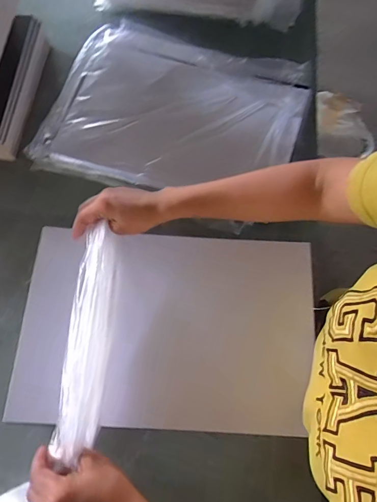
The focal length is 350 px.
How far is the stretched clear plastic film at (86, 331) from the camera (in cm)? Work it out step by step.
Opposite edges: (103, 220), (61, 472)
Real size ≈ 29.5 cm
Apparent size = √((103 - 61)² + (472 - 220)²) = 255 px
Depth = focal length × real size / apparent size = 350 × 29.5 / 255 = 40.5 cm
